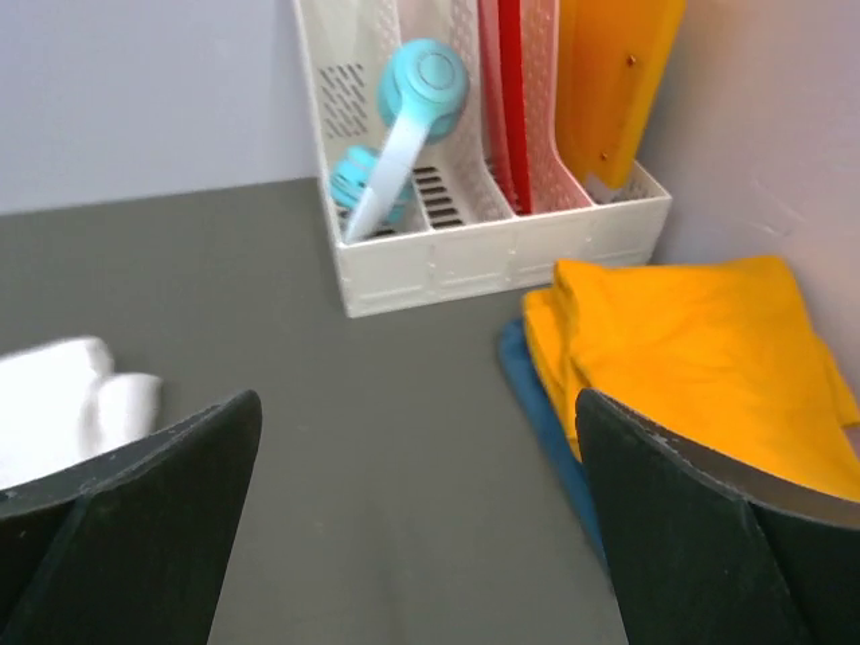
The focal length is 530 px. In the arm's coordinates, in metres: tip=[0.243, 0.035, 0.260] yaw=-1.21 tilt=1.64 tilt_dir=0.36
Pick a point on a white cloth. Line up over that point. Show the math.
White cloth: pixel (70, 410)
Going straight down, the gripper lands at: (417, 635)
Offset right in the image ≈ -0.265 m
Offset up in the image ≈ 0.142 m
Image right, in the arm's axes = (cos(yaw), sin(yaw)) = (cos(-1.21), sin(-1.21)) = (0.353, -0.936)
Image up, in the arm's axes = (-sin(yaw), cos(yaw)) = (0.936, 0.353)
Move = offset right × image right + offset up × image up = -0.265 × (0.353, -0.936) + 0.142 × (0.936, 0.353) = (0.039, 0.298) m
Goal = tip + move = (0.243, 0.035) + (0.039, 0.298) = (0.282, 0.333) m
Length of the move = √(0.039² + 0.298²) = 0.301 m
Lined up before moving (within 0.02 m)? 0.301 ≥ 0.02, so no
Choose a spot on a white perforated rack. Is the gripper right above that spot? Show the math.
White perforated rack: pixel (461, 245)
Going straight down, the gripper lands at: (417, 635)
Offset right in the image ≈ 0.039 m
Offset up in the image ≈ 0.298 m
Image right, in the arm's axes = (cos(yaw), sin(yaw)) = (cos(-1.21), sin(-1.21)) = (0.353, -0.936)
Image up, in the arm's axes = (-sin(yaw), cos(yaw)) = (0.936, 0.353)
Move = offset right × image right + offset up × image up = 0.039 × (0.353, -0.936) + 0.298 × (0.936, 0.353) = (0.293, 0.069) m
Goal = tip + move = (0.243, 0.035) + (0.293, 0.069) = (0.536, 0.104) m
Length of the move = √(0.293² + 0.069²) = 0.301 m
Lined up (within 0.02 m)? 0.301 ≥ 0.02, so no
